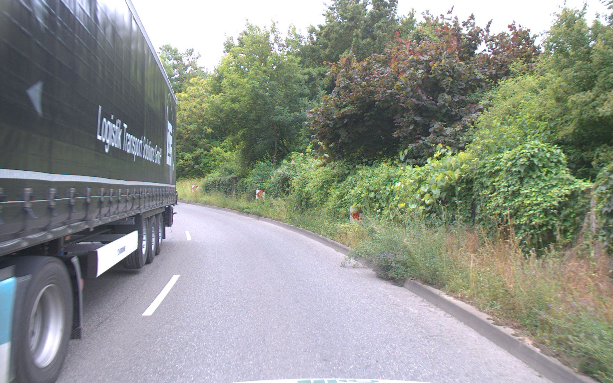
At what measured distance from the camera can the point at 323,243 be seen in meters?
14.6

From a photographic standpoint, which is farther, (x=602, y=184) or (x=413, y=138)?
(x=413, y=138)

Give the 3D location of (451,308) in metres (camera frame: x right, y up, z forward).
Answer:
(1.79, -1.46, 6.59)

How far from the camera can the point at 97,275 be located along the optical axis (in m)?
4.87

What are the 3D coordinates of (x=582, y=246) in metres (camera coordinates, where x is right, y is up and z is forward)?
(3.45, -0.71, 6.57)

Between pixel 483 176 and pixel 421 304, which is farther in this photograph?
pixel 483 176

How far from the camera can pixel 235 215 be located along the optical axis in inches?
1068

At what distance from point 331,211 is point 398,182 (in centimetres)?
428

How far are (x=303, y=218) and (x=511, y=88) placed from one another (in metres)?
8.66

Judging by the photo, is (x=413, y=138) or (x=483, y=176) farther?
(x=413, y=138)

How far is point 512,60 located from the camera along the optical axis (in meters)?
14.0

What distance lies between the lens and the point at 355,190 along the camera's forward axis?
14394 mm

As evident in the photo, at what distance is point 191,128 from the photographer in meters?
47.7

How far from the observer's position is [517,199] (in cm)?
746

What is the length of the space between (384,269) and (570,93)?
4113mm

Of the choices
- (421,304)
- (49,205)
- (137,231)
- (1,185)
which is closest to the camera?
(1,185)

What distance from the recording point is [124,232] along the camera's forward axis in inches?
390

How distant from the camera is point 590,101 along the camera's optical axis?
23.8 ft

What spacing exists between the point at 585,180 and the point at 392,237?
3.26 metres

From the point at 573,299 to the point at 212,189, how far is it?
113ft

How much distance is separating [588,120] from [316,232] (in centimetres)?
960

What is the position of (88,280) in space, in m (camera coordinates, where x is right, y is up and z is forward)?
(-2.08, -0.82, 4.81)

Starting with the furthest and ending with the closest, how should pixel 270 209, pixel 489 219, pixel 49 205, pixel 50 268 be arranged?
pixel 270 209 → pixel 489 219 → pixel 50 268 → pixel 49 205
